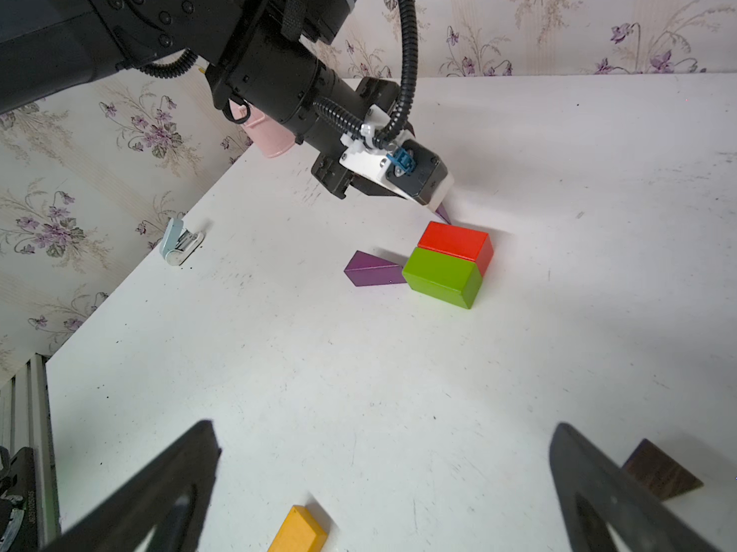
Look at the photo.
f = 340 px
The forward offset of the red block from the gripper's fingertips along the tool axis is 209 mm.
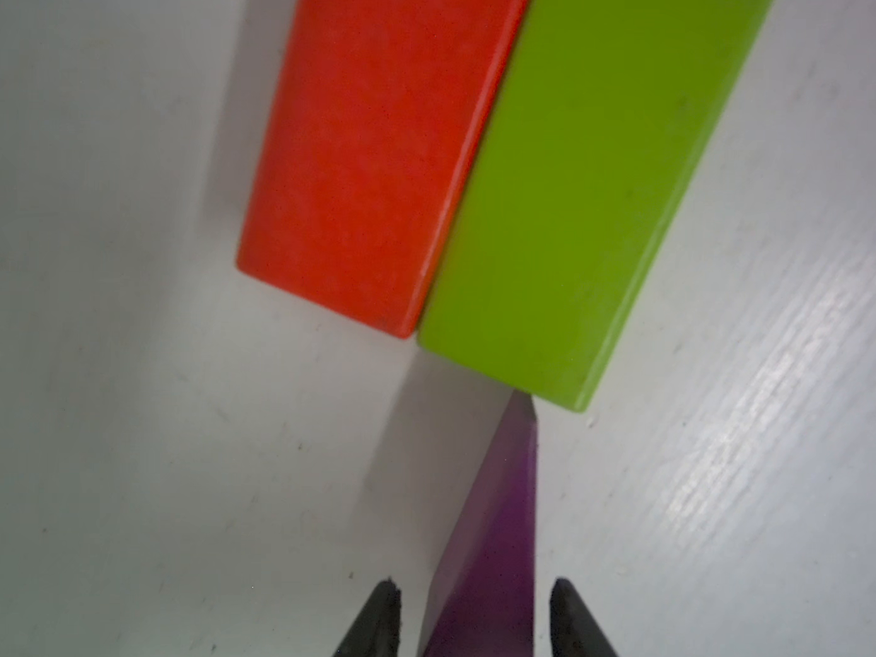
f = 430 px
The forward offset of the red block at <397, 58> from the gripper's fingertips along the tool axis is 6 mm.
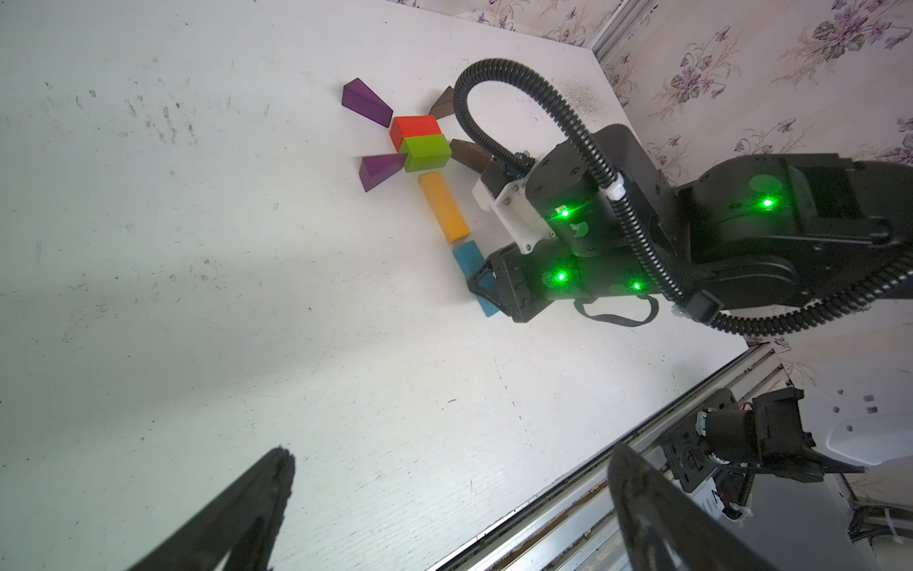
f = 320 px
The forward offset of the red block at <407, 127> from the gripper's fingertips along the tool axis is 383 mm.
